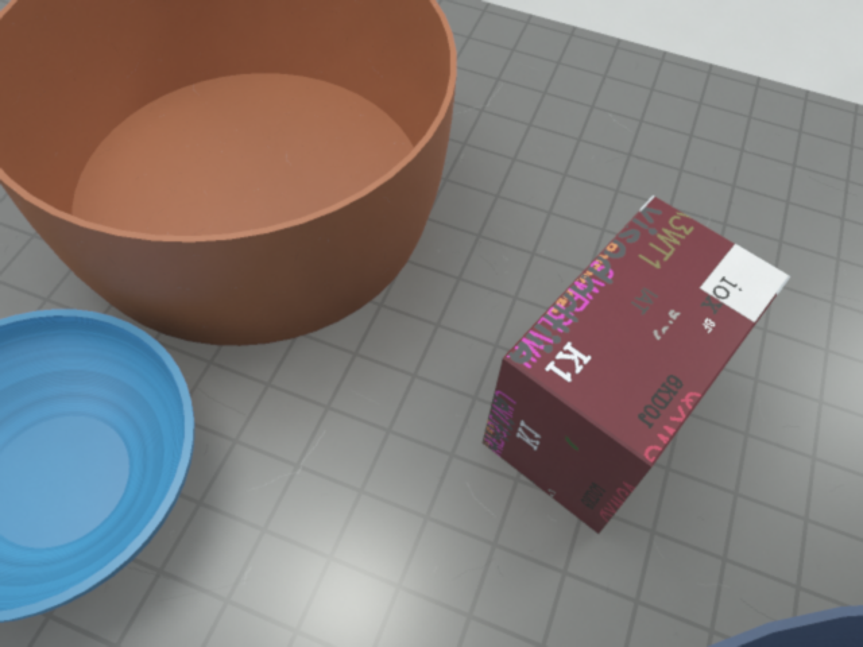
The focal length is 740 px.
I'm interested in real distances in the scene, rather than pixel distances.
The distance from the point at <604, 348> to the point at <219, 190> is 19.6 centimetres.
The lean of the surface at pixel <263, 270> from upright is 2°.
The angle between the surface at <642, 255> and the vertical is 90°.
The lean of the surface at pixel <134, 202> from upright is 90°.
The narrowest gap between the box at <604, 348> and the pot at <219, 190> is 6.6 centimetres.
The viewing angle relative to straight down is 32°.
